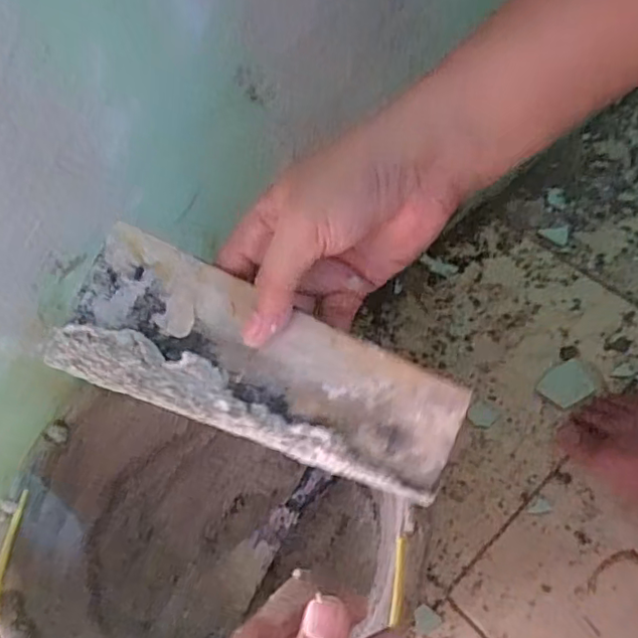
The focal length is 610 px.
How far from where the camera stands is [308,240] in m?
0.269

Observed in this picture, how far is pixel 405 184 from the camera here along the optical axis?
0.934 ft

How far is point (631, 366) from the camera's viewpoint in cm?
65.4

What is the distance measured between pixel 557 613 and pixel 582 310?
12.99 inches

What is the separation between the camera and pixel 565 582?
21.24 inches

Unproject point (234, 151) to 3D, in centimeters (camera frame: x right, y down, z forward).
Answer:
(-5.9, -11.8, 42.7)

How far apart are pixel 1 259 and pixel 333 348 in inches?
8.64

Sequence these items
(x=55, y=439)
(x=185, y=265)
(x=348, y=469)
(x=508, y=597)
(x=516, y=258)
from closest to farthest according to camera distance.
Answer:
(x=348, y=469), (x=185, y=265), (x=55, y=439), (x=508, y=597), (x=516, y=258)

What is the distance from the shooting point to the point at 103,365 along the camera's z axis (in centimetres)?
30.8

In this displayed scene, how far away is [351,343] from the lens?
0.289 m

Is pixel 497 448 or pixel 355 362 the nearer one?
pixel 355 362

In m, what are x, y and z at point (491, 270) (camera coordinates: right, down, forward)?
(0.210, -0.059, 0.739)

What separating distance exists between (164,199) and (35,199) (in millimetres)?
84

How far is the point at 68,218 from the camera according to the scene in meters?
0.382

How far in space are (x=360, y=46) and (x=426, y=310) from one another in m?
0.329

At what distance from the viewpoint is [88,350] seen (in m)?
0.313

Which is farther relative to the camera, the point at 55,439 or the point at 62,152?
the point at 55,439

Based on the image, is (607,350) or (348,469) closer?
(348,469)

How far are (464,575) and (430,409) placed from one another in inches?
13.61

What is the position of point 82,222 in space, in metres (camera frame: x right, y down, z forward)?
(-0.152, -0.062, 0.390)

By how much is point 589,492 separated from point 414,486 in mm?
390

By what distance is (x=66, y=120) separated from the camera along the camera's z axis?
0.341 meters

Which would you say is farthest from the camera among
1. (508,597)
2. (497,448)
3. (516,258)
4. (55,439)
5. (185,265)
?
(516,258)
